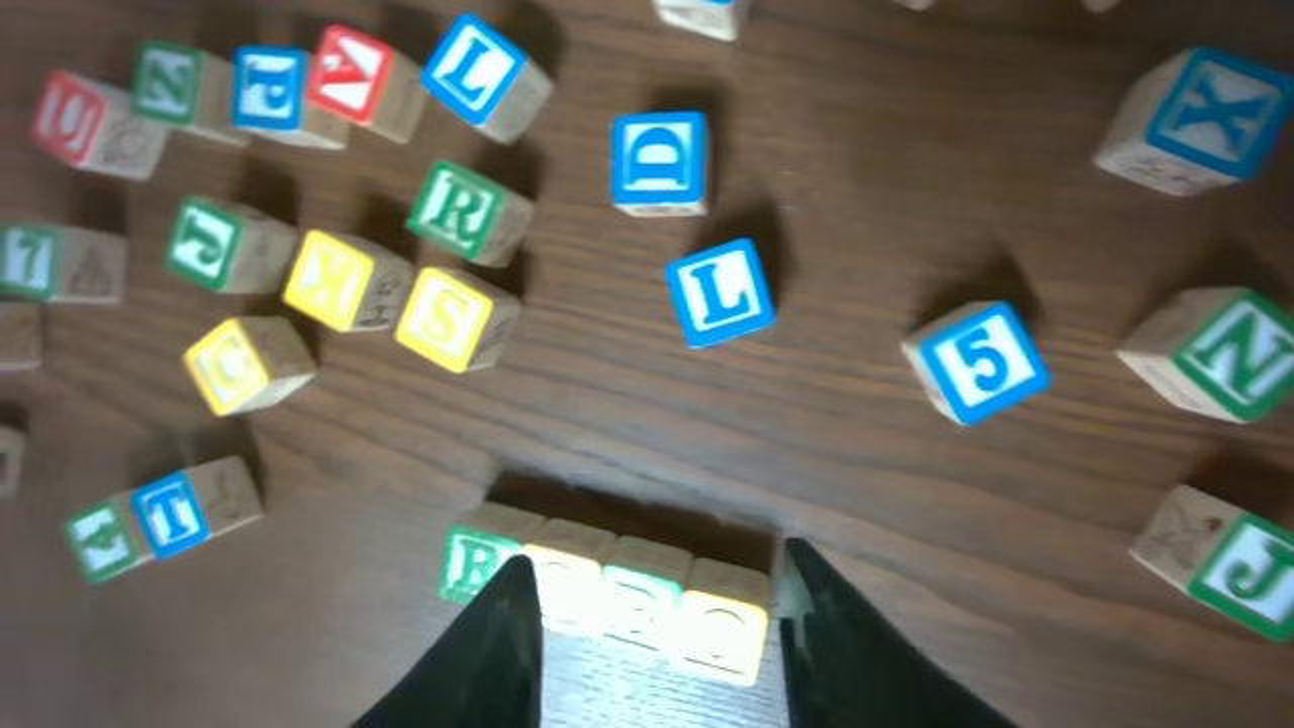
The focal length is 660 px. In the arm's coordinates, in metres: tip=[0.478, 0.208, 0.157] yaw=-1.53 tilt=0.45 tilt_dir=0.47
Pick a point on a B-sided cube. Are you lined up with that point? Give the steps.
B-sided cube: at (1187, 142)
Spot straight below the gripper: (723, 441)
Offset right in the picture ≈ 0.136 m
Offset up in the picture ≈ 0.097 m
Picture right, in the arm's axes = (cos(yaw), sin(yaw)) = (cos(-1.53), sin(-1.53)) = (0.041, -0.999)
Picture up, in the arm's axes = (-sin(yaw), cos(yaw)) = (0.999, 0.041)
Move = offset right × picture right + offset up × picture up = 0.136 × (0.041, -0.999) + 0.097 × (0.999, 0.041) = (0.102, -0.132) m
Target = tip + move = (0.478, 0.208) + (0.102, -0.132) = (0.580, 0.076) m
Length of the move = √(0.102² + (-0.132)²) = 0.167 m
Lined up (within 0.02 m)? 0.167 ≥ 0.02, so no
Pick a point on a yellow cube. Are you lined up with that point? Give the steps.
Yellow cube: at (459, 316)
Spot straight below the gripper: (723, 441)
Offset right in the picture ≈ -0.093 m
Offset up in the picture ≈ 0.046 m
Picture right, in the arm's axes = (cos(yaw), sin(yaw)) = (cos(-1.53), sin(-1.53)) = (0.041, -0.999)
Picture up, in the arm's axes = (-sin(yaw), cos(yaw)) = (0.999, 0.041)
Move = offset right × picture right + offset up × picture up = -0.093 × (0.041, -0.999) + 0.046 × (0.999, 0.041) = (0.042, 0.095) m
Target = tip + move = (0.478, 0.208) + (0.042, 0.095) = (0.520, 0.303) m
Length of the move = √(0.042² + 0.095²) = 0.104 m
Lined up (within 0.02 m)? 0.104 ≥ 0.02, so no
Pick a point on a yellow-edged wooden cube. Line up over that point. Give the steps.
Yellow-edged wooden cube: at (249, 362)
Spot straight below the gripper: (723, 441)
Offset right in the picture ≈ -0.184 m
Offset up in the picture ≈ 0.029 m
Picture right, in the arm's axes = (cos(yaw), sin(yaw)) = (cos(-1.53), sin(-1.53)) = (0.041, -0.999)
Picture up, in the arm's axes = (-sin(yaw), cos(yaw)) = (0.999, 0.041)
Move = offset right × picture right + offset up × picture up = -0.184 × (0.041, -0.999) + 0.029 × (0.999, 0.041) = (0.021, 0.185) m
Target = tip + move = (0.478, 0.208) + (0.021, 0.185) = (0.499, 0.393) m
Length of the move = √(0.021² + 0.185²) = 0.186 m
Lined up already (within 0.02 m)? 0.186 ≥ 0.02, so no
